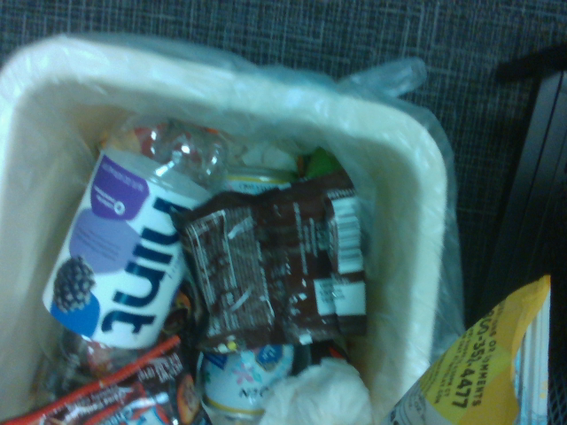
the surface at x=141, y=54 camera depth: 21.9 centimeters
